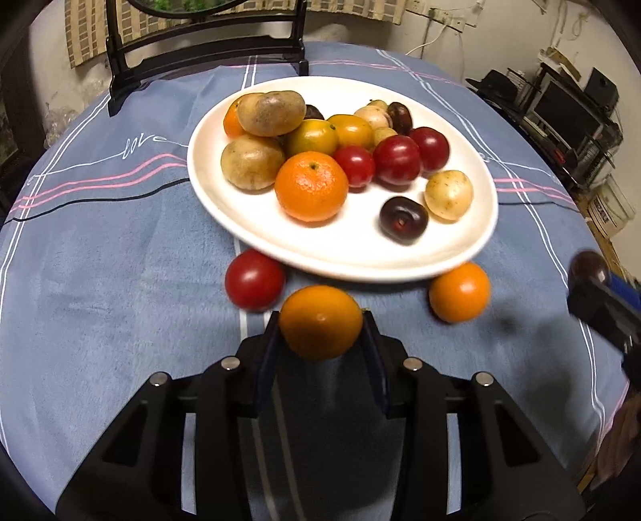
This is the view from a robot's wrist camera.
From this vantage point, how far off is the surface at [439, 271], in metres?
Looks like 0.117 m.

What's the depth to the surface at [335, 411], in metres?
It's roughly 0.105 m from the lens.

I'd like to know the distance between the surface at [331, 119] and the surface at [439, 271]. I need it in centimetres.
About 14.0 cm, straight-line.

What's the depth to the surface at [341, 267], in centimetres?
Close to 11.2 cm.

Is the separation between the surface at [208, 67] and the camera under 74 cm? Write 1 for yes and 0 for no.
1

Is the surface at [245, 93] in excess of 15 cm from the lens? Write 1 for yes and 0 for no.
1

